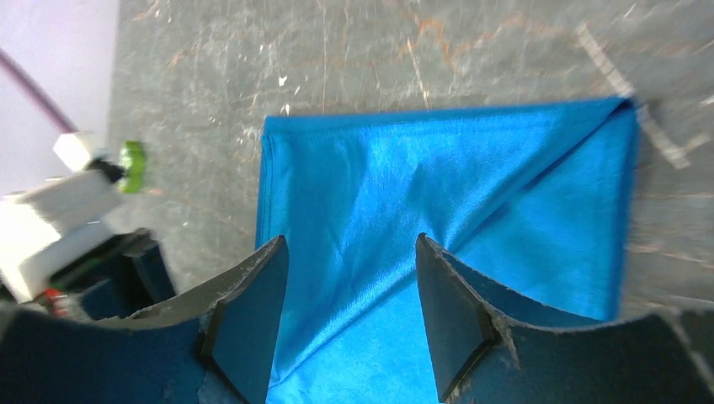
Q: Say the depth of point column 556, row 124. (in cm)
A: 16 centimetres
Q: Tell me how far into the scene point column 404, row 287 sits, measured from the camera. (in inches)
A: 8 inches
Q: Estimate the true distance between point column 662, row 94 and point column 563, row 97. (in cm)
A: 3 centimetres
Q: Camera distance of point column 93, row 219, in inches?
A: 8 inches
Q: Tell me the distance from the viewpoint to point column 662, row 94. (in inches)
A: 5 inches
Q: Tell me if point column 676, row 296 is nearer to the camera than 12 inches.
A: yes
